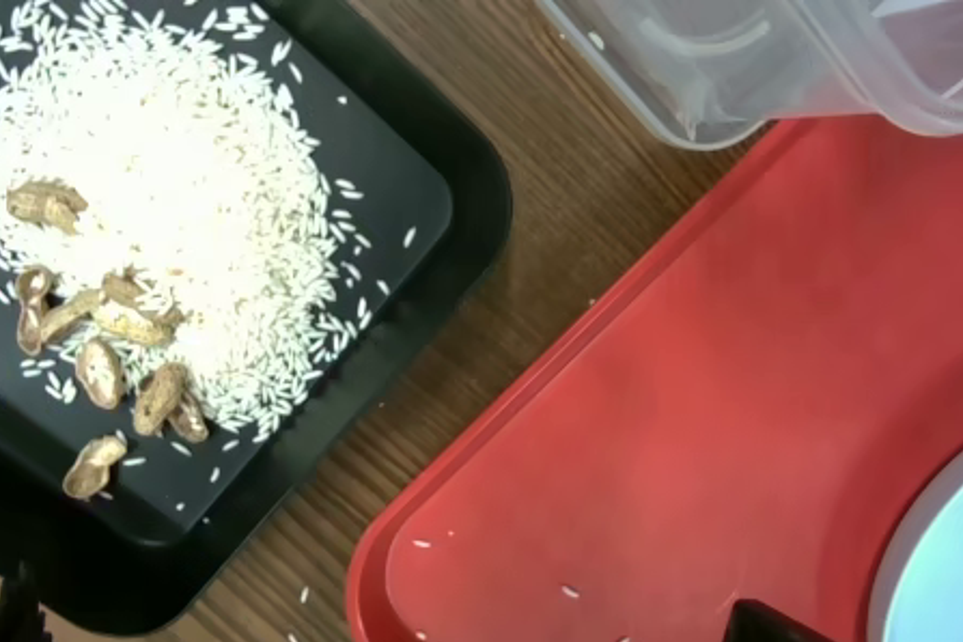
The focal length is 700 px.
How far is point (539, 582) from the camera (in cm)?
26.2
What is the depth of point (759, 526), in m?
0.259
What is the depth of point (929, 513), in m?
0.256
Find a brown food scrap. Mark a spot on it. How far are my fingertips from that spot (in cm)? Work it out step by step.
Where the fingertips would meet: at (379, 637), depth ≈ 9.5 cm
Brown food scrap: at (87, 481), depth ≈ 23.8 cm
Forward = object depth - fingertip depth = 23.8 - 9.5 = 14.3 cm
Right of the fingertips ≈ -10.1 cm
Down from the fingertips ≈ -0.2 cm
Straight-line distance = √(forward² + right² + down²) = √(14.3² + (-10.1)² + (-0.2)²) = 17.5 cm
